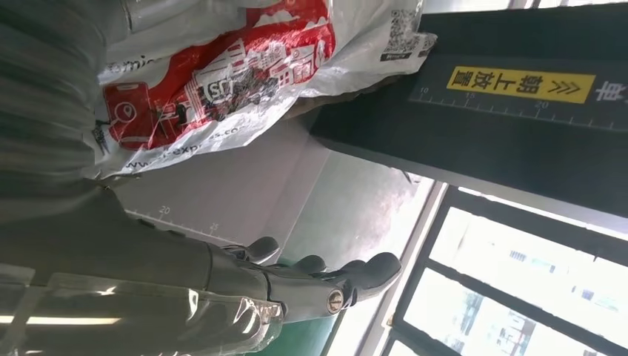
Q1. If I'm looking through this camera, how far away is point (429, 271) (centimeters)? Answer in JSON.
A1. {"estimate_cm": 241.2}

